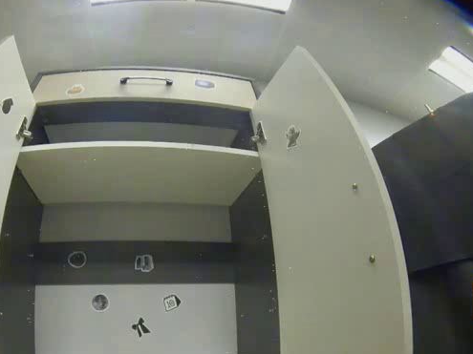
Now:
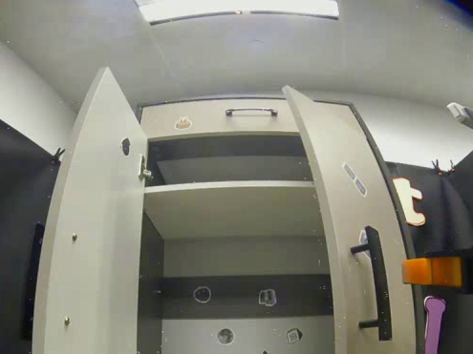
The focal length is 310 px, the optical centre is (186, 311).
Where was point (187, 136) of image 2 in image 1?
[77, 101]
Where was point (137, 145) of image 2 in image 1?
[21, 106]
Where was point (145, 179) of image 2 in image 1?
[24, 139]
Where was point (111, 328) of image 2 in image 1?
out of view
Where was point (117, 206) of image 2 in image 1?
out of view
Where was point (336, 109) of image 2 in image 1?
[237, 80]
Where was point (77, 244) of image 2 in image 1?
out of view
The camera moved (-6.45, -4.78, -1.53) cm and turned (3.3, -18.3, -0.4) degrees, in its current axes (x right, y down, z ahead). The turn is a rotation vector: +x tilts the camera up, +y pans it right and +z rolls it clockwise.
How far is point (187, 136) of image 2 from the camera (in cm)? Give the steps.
Same point in image 1: (77, 101)
Lens distortion: too large to triangulate
Estimated depth ~ 54.4 cm
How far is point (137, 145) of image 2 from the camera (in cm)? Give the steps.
Same point in image 1: (21, 106)
Lens distortion: too large to triangulate
Estimated depth ~ 47.6 cm
